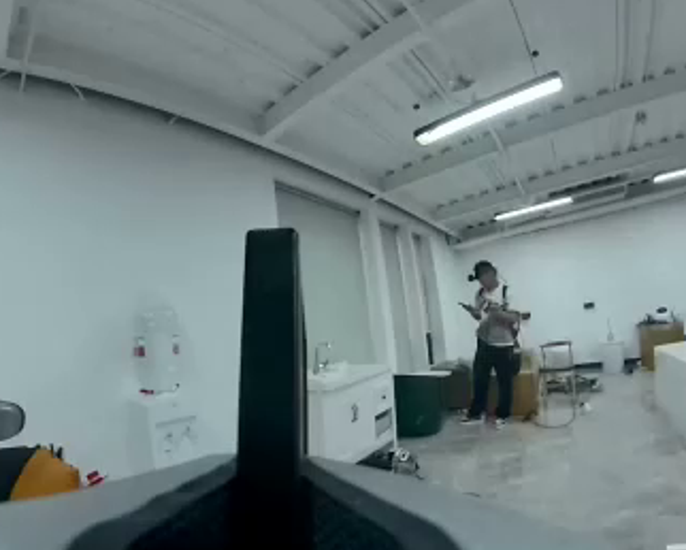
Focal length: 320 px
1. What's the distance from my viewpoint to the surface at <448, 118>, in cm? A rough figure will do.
Close to 251 cm.
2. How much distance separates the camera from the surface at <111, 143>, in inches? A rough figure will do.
Around 65 in.
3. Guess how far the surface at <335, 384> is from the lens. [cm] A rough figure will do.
Looks like 212 cm.
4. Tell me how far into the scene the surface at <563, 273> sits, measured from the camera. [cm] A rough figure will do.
It's 521 cm away.
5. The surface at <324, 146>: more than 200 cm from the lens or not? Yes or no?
Yes.
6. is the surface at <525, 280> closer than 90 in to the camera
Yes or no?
No.
